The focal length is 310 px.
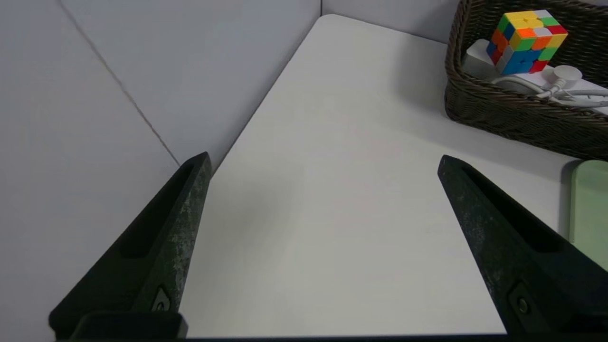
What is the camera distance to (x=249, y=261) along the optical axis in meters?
0.351

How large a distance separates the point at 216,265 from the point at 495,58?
0.450m

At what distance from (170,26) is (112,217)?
0.184 m

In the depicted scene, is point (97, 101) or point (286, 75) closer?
point (97, 101)

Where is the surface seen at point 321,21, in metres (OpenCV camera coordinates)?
(0.033, -0.278, 0.559)

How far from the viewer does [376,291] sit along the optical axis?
0.331m

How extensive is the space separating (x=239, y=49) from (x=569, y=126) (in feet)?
1.287

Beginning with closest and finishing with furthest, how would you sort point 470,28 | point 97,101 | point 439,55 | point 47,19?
1. point 47,19
2. point 97,101
3. point 470,28
4. point 439,55

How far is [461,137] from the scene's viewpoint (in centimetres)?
42.5

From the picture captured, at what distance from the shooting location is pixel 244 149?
0.424 m

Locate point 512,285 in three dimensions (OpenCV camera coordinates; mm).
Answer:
(56, 30, 82)

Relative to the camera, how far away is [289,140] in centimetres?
43.1

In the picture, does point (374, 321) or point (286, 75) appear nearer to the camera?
point (374, 321)

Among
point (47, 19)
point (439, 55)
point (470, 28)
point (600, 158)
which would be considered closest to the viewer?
point (47, 19)

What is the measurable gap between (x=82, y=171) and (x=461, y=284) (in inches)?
14.98

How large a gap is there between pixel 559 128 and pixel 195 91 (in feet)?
1.372

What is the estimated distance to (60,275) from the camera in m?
0.259

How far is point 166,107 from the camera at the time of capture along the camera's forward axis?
29.9cm

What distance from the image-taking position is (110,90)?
0.775 ft

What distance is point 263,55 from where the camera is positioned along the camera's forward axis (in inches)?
17.25

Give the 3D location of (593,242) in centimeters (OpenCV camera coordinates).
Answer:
(33.2, 8.0, 34.8)

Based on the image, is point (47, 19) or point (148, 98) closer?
point (47, 19)

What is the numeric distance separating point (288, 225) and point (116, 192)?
185mm
